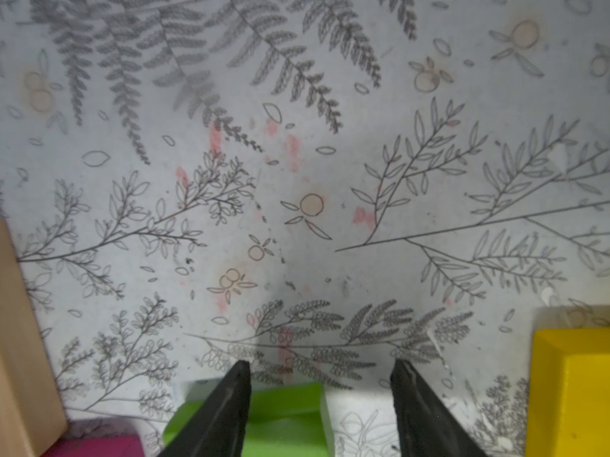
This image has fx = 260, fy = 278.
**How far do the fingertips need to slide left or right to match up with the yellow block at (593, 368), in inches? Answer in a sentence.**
The left/right gap between the gripper fingers and the yellow block at (593, 368) measures 4 in to the right.

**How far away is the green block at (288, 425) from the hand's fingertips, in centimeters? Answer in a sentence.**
The distance separating the green block at (288, 425) from the fingertips is 2 cm.

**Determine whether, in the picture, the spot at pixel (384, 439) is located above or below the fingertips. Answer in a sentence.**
In the picture, the spot at pixel (384, 439) is below the fingertips.

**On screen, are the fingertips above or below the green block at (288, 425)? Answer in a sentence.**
In the 2D image, the fingertips are above the green block at (288, 425).

